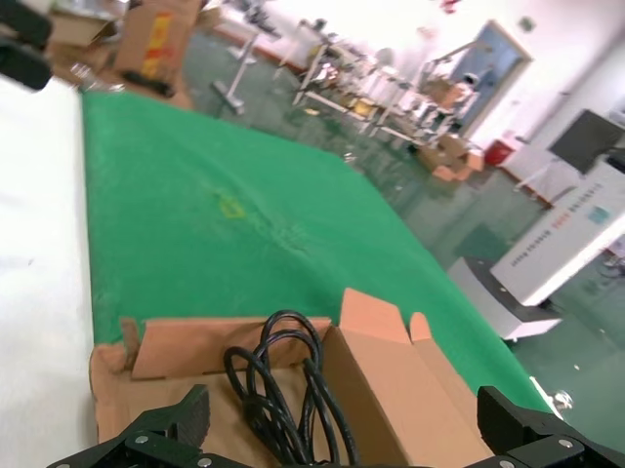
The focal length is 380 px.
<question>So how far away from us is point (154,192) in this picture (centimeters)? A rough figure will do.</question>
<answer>Its depth is about 47 centimeters.</answer>
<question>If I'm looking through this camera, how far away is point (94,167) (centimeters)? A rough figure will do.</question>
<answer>It's roughly 45 centimeters from the lens.</answer>
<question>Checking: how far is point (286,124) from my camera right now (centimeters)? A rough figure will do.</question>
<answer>362 centimeters from the camera.</answer>
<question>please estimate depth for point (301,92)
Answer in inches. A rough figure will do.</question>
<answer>Point (301,92) sits about 180 inches away.</answer>
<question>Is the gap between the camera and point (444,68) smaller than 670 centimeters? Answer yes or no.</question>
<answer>yes</answer>
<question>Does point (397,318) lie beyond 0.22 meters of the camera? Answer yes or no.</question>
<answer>yes</answer>
